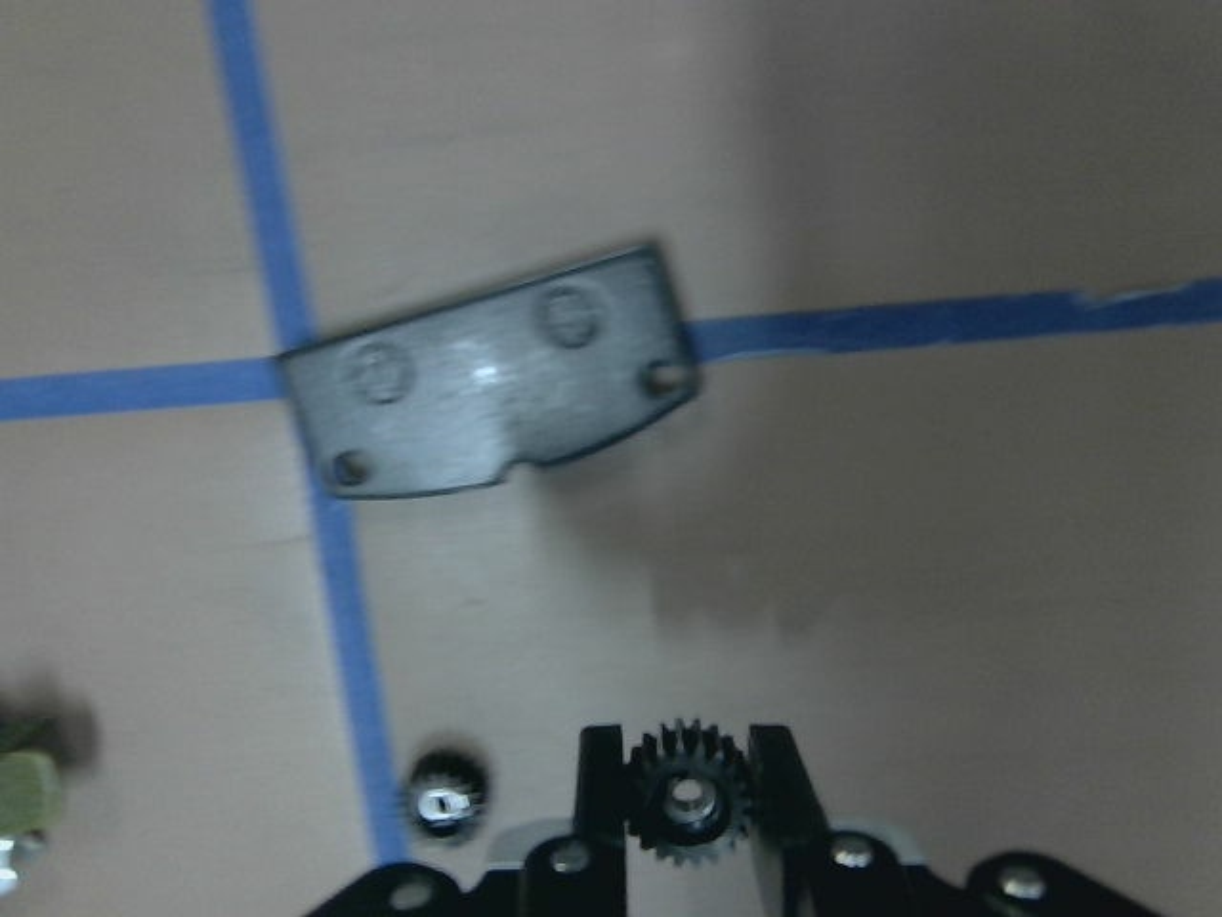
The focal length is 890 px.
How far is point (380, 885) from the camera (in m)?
0.11
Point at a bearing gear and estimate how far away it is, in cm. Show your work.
Pixel: (690, 778)
Edges: (631, 794), (750, 790)
Size in the image = sqrt((750 - 631)^2 + (794 - 790)^2) = 119 px
Actual size ≈ 1.8 cm
Depth = focal length * actual size / size in the image = 890 * 1.8 / 119 = 13.5 cm
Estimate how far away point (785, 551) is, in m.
0.21
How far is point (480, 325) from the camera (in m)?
0.19
